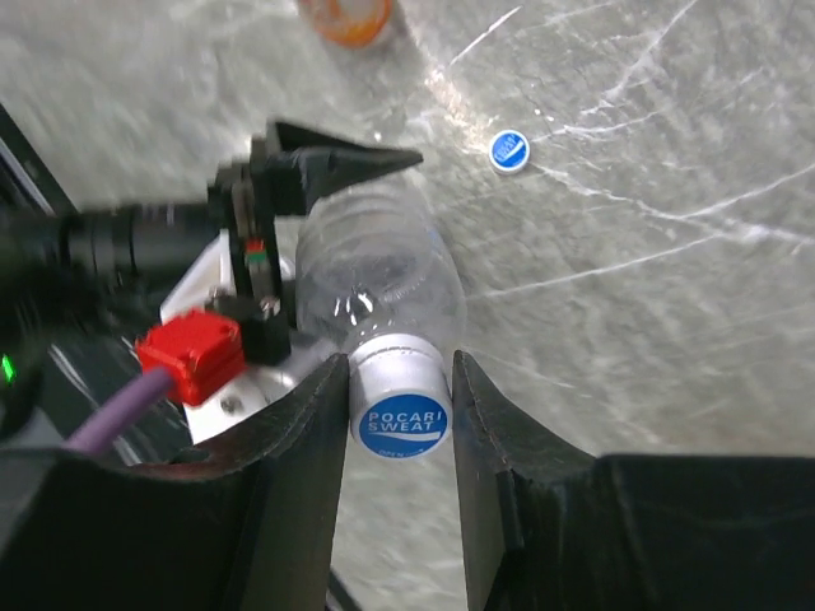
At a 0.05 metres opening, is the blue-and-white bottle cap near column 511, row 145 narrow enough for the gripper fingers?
Yes
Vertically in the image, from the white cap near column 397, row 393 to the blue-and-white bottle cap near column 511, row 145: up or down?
Up
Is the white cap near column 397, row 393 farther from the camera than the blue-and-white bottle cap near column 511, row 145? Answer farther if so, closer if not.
Closer
